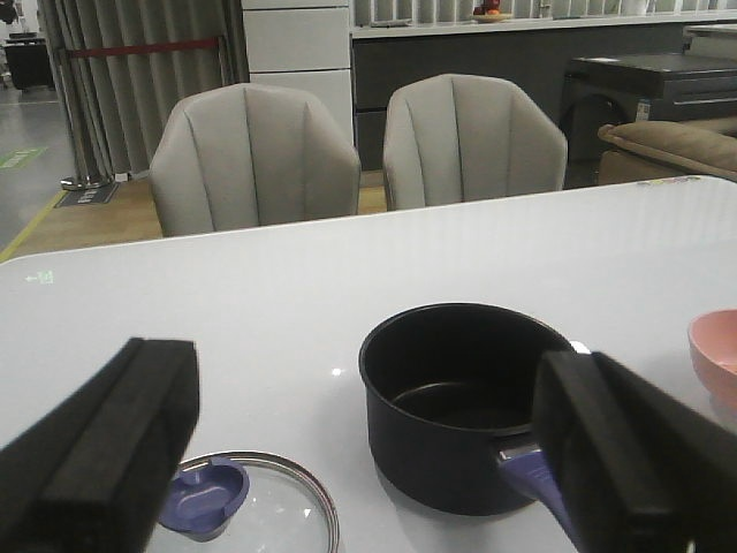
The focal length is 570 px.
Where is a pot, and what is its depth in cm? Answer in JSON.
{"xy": [449, 369], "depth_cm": 52.4}
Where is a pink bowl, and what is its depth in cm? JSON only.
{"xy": [712, 331], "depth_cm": 52.8}
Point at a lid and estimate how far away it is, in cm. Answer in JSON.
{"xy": [288, 513], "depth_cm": 41.8}
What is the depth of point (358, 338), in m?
0.621
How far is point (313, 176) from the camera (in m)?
1.300
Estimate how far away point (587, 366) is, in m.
0.105
